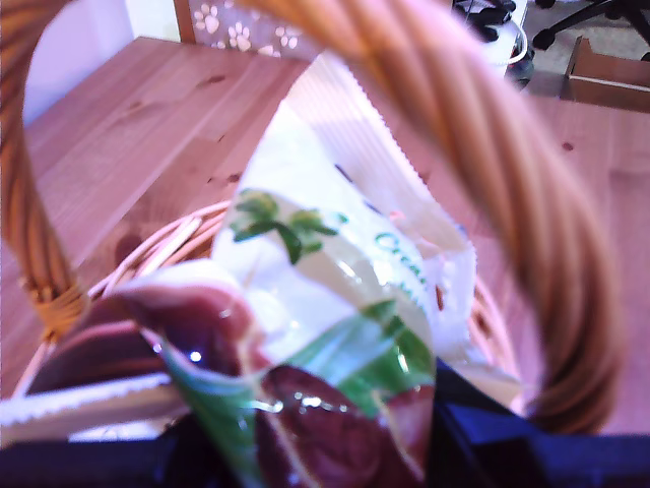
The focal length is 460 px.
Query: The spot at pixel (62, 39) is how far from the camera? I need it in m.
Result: Close to 0.509 metres.
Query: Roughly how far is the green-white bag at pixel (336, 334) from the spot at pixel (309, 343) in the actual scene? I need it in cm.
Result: My estimate is 0.5 centimetres.
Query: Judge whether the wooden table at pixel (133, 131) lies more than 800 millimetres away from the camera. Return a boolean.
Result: false
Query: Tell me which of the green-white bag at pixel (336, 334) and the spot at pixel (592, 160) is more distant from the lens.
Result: The spot at pixel (592, 160), it's more distant.
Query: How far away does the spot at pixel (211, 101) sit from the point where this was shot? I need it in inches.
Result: About 19.5 inches.
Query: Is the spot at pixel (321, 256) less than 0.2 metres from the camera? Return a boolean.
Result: true
